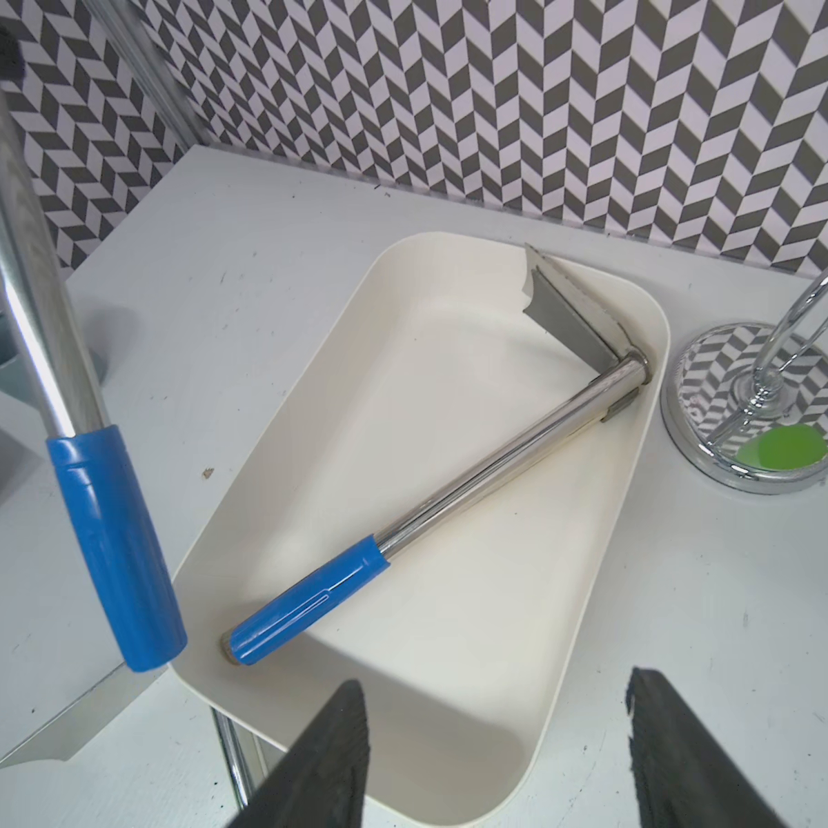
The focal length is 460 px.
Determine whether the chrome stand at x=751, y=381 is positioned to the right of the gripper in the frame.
yes

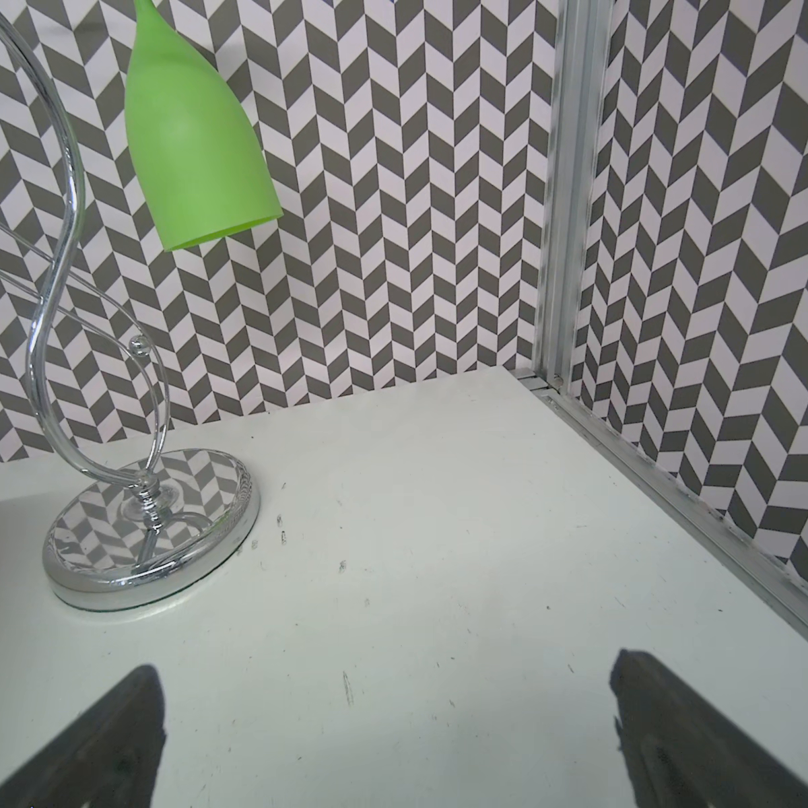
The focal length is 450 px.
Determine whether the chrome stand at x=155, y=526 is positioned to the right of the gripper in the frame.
no

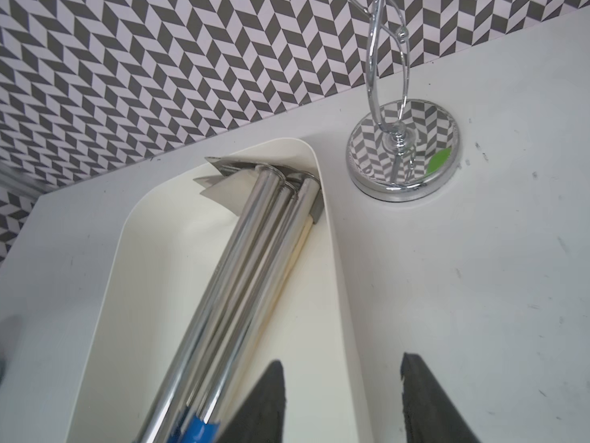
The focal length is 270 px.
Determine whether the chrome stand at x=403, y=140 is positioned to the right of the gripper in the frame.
yes

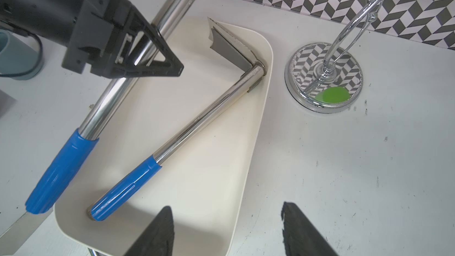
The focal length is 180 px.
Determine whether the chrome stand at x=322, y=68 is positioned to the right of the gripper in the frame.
yes

